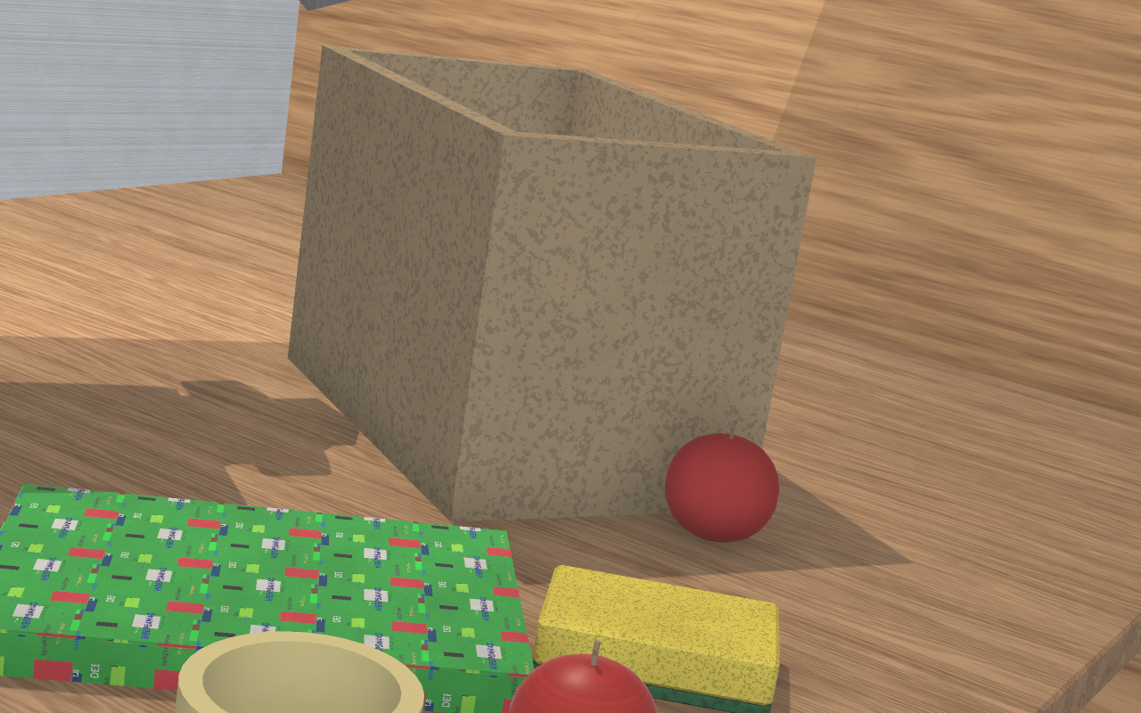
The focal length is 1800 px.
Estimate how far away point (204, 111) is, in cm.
459.4
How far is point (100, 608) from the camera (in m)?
0.792
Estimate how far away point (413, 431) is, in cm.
106.0
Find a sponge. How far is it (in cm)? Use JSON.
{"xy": [666, 637], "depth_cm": 83.3}
